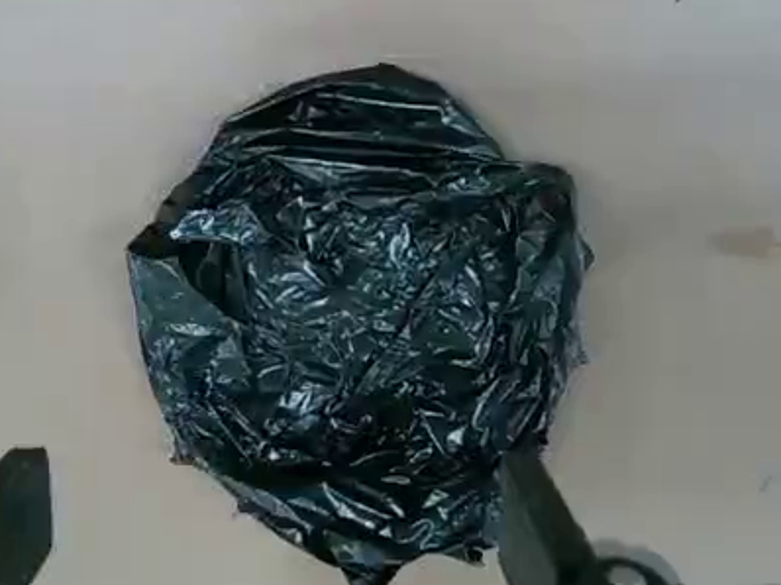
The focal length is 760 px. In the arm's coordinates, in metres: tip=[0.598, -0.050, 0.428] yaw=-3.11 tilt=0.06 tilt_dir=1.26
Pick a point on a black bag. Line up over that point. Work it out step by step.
Black bag: pixel (358, 283)
Spot straight below the gripper: (329, 185)
Gap right in the image ≈ 0.022 m
Gap up in the image ≈ -0.077 m
Image right, in the arm's axes = (cos(yaw), sin(yaw)) = (cos(-3.11), sin(-3.11)) = (-1.000, -0.032)
Image up, in the arm's axes = (-sin(yaw), cos(yaw)) = (0.032, -1.000)
Move = gap right · image right + gap up · image up = 0.022 · (-1.000, -0.032) + (-0.077) · (0.032, -1.000) = (-0.024, 0.076) m
Target = tip + move = (0.598, -0.050) + (-0.024, 0.076) = (0.574, 0.026) m
Length of the move = √((-0.024)² + 0.076²) = 0.080 m
Lined up already (within 0.02 m)? 0.080 ≥ 0.02, so no
